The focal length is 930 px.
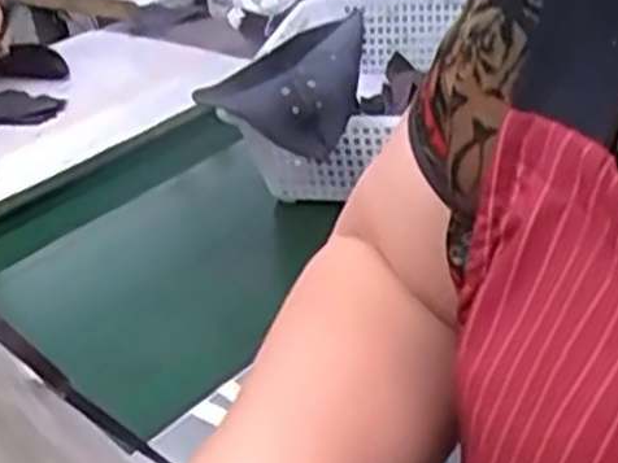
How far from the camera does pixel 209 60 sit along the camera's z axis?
4.279 ft

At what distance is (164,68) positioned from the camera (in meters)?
1.276

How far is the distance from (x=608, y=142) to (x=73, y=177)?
86.3cm

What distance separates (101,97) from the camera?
3.931 feet

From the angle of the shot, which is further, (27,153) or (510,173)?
(27,153)

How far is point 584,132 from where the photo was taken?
0.788 feet

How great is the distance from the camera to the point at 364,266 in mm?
353

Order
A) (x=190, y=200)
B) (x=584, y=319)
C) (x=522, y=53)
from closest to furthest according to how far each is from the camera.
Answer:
(x=584, y=319), (x=522, y=53), (x=190, y=200)

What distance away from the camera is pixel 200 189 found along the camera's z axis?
3.543ft

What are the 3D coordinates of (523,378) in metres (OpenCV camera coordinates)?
(0.060, 0.041, 0.258)

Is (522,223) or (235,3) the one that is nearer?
(522,223)

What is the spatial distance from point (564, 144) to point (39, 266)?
78.2 centimetres

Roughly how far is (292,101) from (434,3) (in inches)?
17.16

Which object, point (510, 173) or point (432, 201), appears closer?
point (510, 173)

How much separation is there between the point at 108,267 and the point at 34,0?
973 mm

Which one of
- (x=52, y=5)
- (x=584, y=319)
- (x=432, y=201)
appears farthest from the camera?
(x=52, y=5)

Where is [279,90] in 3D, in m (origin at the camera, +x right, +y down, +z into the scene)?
(-0.025, -0.123, 0.809)

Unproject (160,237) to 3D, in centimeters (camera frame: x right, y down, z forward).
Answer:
(-16.5, 0.7, 103.8)

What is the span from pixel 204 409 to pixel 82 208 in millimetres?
407

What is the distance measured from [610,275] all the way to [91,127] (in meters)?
1.001

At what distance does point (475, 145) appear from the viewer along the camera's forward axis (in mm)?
270

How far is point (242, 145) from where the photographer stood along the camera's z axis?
111.0 centimetres

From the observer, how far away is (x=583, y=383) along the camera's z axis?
9.23 inches
